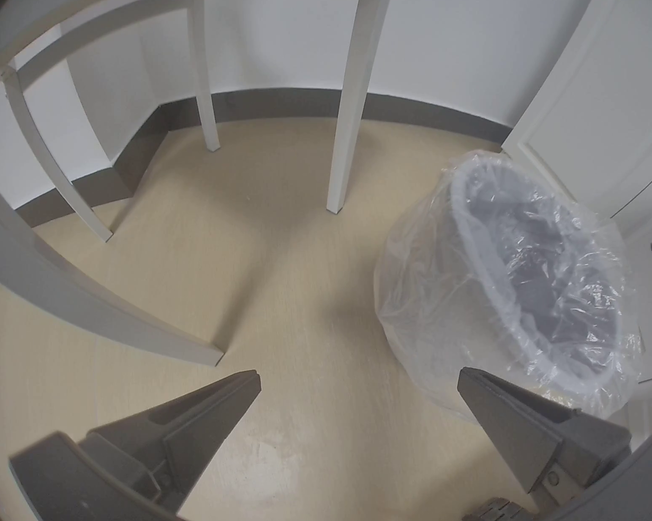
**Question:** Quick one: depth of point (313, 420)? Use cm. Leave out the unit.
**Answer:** 25.3

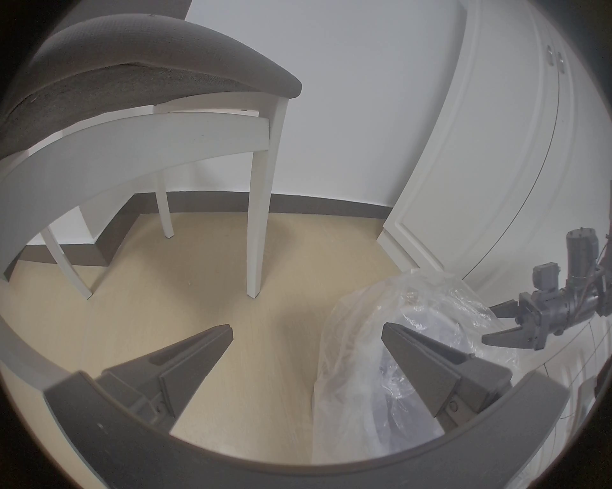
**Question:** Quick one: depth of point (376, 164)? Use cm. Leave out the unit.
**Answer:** 72.0

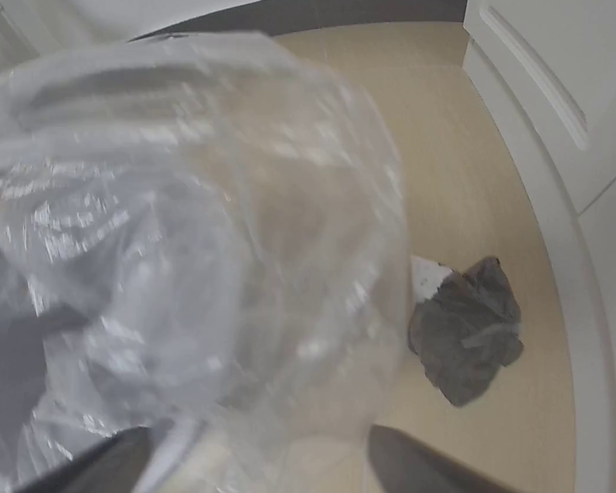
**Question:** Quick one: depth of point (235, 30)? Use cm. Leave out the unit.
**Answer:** 62.8

